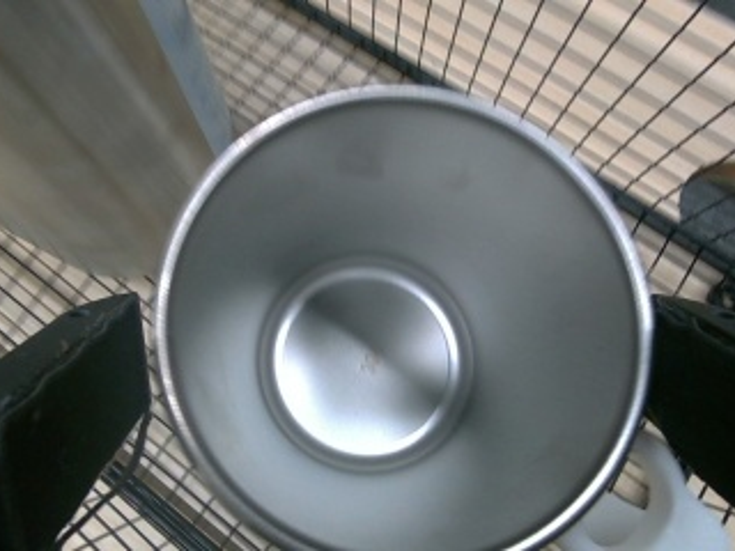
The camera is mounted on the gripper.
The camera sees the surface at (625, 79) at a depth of 22.6 centimeters.
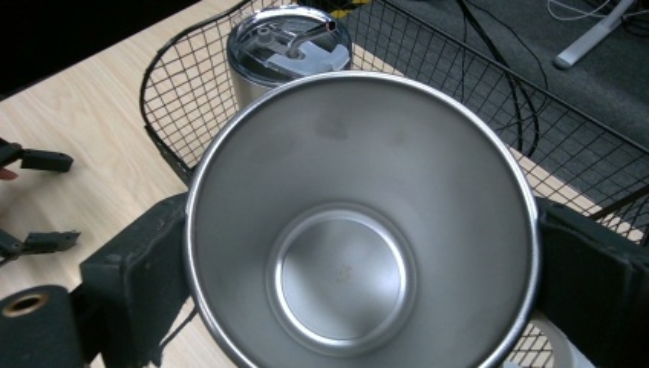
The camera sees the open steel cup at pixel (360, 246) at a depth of 11.9 centimeters.
